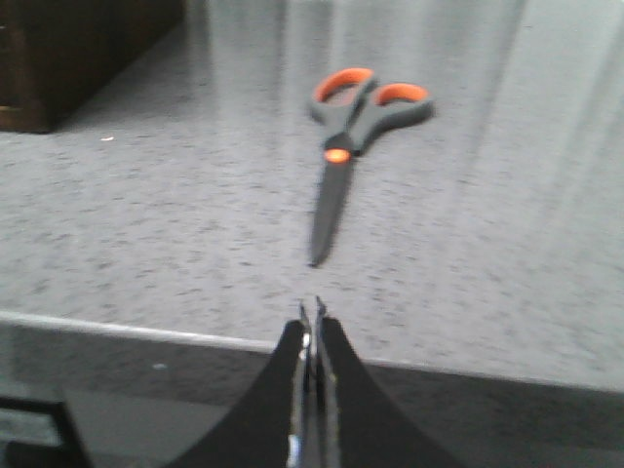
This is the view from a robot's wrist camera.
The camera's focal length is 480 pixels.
> The surface at (138, 214) or the surface at (441, 54), which one's closer?
the surface at (138, 214)
> In terms of distance to the camera, which is greater: the surface at (230, 253) or the surface at (46, 83)?
the surface at (46, 83)
> Camera distance of the surface at (75, 161) in cm?
25.7cm
> Say how far the surface at (441, 73) is from the surface at (19, 30). Give it in cm.
28.9cm
> Give an estimate of the distance between the surface at (46, 83) and the surface at (138, 214). Give it in cm.
11.3cm
> Depth reading at the surface at (19, 30) in cm?
24.6cm
> Compute the depth of the surface at (441, 73) in camera coordinates. Give it in cm.
38.5cm
